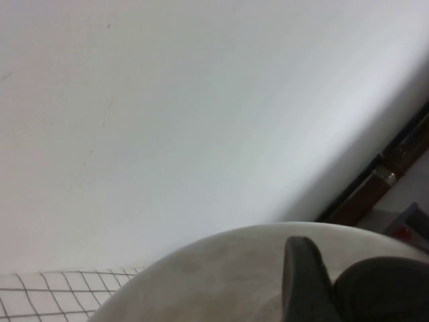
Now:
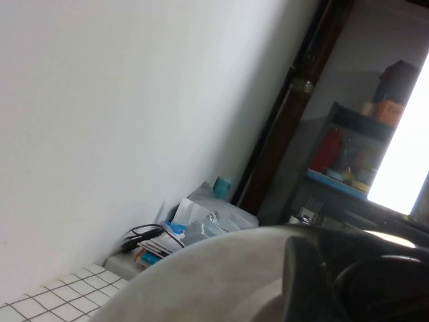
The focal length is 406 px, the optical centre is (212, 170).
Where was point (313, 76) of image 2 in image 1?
[399, 170]
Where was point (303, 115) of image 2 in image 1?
[377, 204]
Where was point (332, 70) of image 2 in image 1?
[420, 170]
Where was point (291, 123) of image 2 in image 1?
[363, 207]
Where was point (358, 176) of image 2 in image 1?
hidden
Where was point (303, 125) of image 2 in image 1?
[374, 214]
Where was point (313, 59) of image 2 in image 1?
[403, 154]
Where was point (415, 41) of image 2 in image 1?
out of view
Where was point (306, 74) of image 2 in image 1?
[393, 165]
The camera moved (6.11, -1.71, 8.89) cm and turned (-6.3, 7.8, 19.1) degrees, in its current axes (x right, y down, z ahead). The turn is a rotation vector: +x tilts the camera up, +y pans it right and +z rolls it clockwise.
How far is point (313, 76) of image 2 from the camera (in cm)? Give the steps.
Same point in image 1: (399, 170)
Lens distortion: small
Without the rotation = (399, 170) rotated by (6.3, -7.8, -19.1) degrees = (322, 77)
Disparity in x = 322 − 313 = 9 px, too small to triangulate
Depth by eye ≈ 219.9 cm
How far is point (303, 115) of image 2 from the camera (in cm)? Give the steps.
Same point in image 1: (377, 204)
Lens distortion: small
Without the rotation = (377, 204) rotated by (6.3, -7.8, -19.1) degrees = (312, 115)
Disparity in x = 312 − 303 = 9 px, too small to triangulate
Depth by eye ≈ 223.7 cm
